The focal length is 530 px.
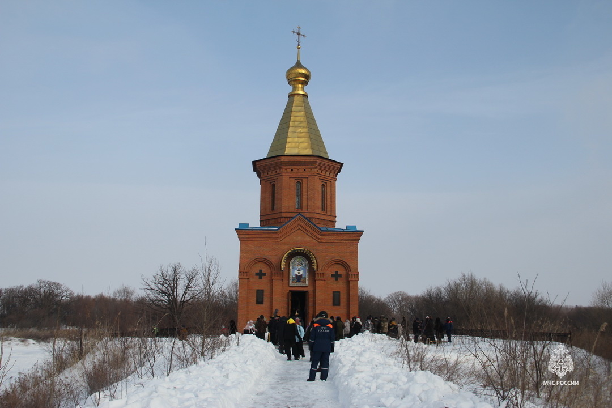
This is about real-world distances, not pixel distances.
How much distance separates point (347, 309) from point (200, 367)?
13.8 m

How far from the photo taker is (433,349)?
51.4 feet

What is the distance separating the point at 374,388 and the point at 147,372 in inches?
204

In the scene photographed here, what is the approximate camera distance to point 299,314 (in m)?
23.3

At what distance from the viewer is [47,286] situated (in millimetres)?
63969

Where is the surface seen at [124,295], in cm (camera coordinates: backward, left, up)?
(-7700, 2653, -1337)

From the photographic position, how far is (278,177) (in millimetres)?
25188

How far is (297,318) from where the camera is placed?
55.3 ft

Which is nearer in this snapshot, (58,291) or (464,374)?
(464,374)

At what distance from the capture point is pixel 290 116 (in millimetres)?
26531

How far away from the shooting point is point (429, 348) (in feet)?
49.2

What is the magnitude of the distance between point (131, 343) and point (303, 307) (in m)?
12.1

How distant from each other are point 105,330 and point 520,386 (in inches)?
419

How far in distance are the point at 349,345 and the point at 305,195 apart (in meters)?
12.1

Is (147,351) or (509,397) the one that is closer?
(509,397)

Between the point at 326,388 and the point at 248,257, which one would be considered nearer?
the point at 326,388

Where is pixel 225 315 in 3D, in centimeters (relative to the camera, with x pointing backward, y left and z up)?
(-3578, 544, -756)

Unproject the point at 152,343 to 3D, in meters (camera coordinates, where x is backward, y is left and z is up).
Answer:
(-13.16, 3.84, -3.49)

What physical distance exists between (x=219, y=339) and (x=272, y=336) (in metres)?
3.32

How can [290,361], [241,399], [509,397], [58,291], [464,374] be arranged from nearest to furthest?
1. [509,397]
2. [241,399]
3. [464,374]
4. [290,361]
5. [58,291]

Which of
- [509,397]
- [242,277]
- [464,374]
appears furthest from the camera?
[242,277]

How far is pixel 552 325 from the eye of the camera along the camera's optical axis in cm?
992

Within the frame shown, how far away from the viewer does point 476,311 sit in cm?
1834
